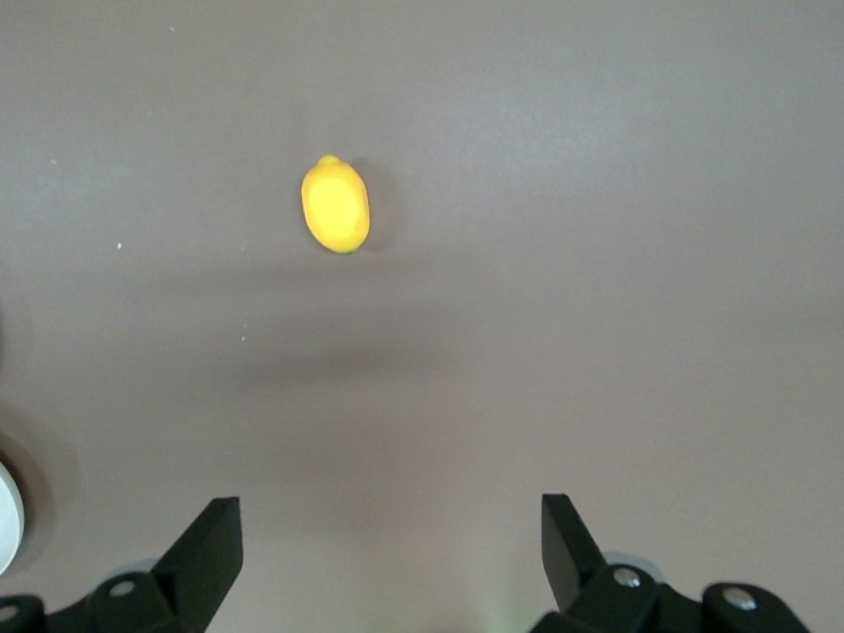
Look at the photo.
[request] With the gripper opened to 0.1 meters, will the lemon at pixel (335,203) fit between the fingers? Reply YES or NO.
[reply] YES
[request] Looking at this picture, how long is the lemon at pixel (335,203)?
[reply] 85 millimeters
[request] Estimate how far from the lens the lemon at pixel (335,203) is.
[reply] 460 millimeters
